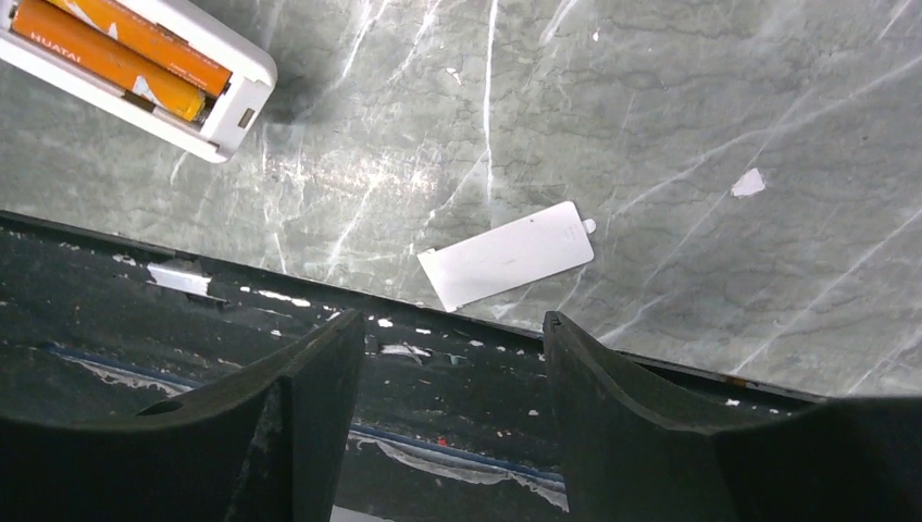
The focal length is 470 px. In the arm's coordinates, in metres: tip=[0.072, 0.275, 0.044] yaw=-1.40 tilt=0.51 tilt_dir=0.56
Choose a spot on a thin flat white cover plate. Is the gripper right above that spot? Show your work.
Thin flat white cover plate: at (508, 258)
Going straight down, the gripper lands at: (474, 271)
Offset right in the picture ≈ 0.012 m
Offset up in the picture ≈ 0.006 m
Picture right, in the arm's axes = (cos(yaw), sin(yaw)) = (cos(-1.40), sin(-1.40)) = (0.170, -0.985)
Picture up, in the arm's axes = (-sin(yaw), cos(yaw)) = (0.985, 0.170)
Move = offset right · picture right + offset up · picture up = 0.012 · (0.170, -0.985) + 0.006 · (0.985, 0.170) = (0.008, -0.011) m
Goal = tip + move = (0.072, 0.275) + (0.008, -0.011) = (0.080, 0.264) m
Length of the move = √(0.008² + (-0.011)²) = 0.014 m
Lined up (within 0.02 m)? 0.014 < 0.02, so yes
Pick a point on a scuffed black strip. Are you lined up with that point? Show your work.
Scuffed black strip: at (129, 315)
Going straight down, the gripper lands at: (474, 271)
Offset right in the picture ≈ -0.164 m
Offset up in the picture ≈ -0.035 m
Picture right, in the arm's axes = (cos(yaw), sin(yaw)) = (cos(-1.40), sin(-1.40)) = (0.170, -0.985)
Picture up, in the arm's axes = (-sin(yaw), cos(yaw)) = (0.985, 0.170)
Move = offset right · picture right + offset up · picture up = -0.164 · (0.170, -0.985) + (-0.035) · (0.985, 0.170) = (-0.062, 0.156) m
Goal = tip + move = (0.072, 0.275) + (-0.062, 0.156) = (0.010, 0.431) m
Length of the move = √((-0.062)² + 0.156²) = 0.168 m
Lined up (within 0.02 m)? 0.168 ≥ 0.02, so no
